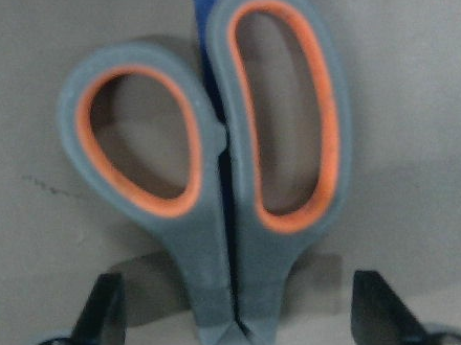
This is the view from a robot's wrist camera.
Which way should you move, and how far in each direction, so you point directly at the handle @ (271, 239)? right: 0.8 centimeters / up: 2.2 centimeters
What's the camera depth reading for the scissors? 15.1 centimeters
